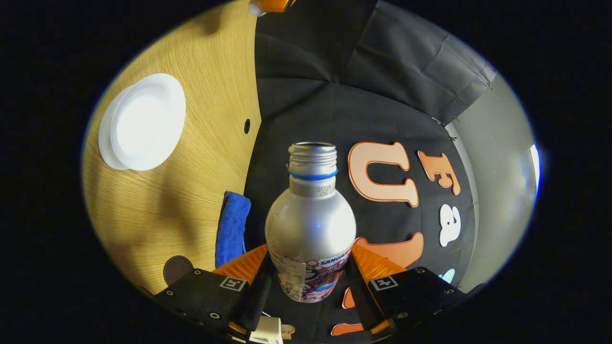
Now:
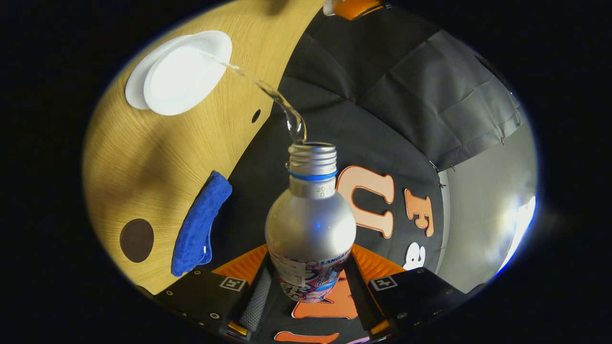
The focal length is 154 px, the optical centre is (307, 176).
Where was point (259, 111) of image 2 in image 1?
[248, 120]
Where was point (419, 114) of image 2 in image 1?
[404, 75]
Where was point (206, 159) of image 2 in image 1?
[214, 184]
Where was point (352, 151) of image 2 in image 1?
[353, 128]
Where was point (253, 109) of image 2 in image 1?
[241, 121]
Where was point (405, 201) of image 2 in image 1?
[422, 164]
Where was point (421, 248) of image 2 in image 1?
[454, 209]
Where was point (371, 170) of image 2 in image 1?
[378, 142]
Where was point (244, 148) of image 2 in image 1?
[248, 159]
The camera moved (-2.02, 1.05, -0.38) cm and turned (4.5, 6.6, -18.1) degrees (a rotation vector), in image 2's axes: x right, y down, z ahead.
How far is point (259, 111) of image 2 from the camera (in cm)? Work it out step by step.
Match in image 1: (248, 120)
Lens distortion: too large to triangulate
Estimated depth ≈ 47.4 cm
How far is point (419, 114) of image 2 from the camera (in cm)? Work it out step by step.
Match in image 1: (404, 75)
Lens distortion: too large to triangulate
Estimated depth ≈ 65.3 cm
